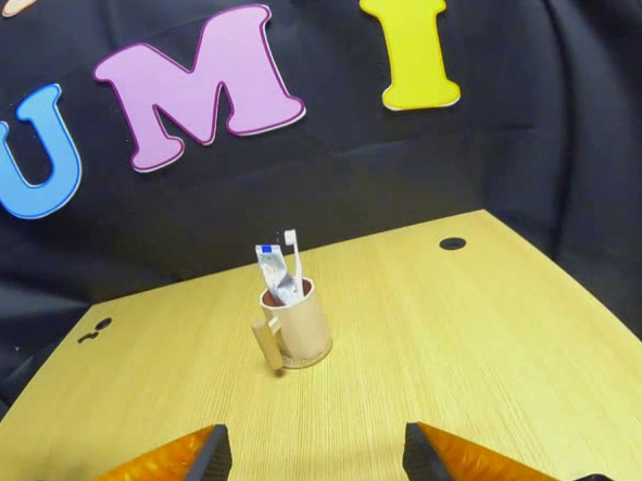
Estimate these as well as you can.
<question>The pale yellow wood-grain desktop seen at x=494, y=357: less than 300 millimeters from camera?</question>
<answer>no</answer>
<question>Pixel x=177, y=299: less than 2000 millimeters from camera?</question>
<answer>yes</answer>
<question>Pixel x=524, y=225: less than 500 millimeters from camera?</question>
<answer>no</answer>
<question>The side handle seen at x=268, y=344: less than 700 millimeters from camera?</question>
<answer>yes</answer>
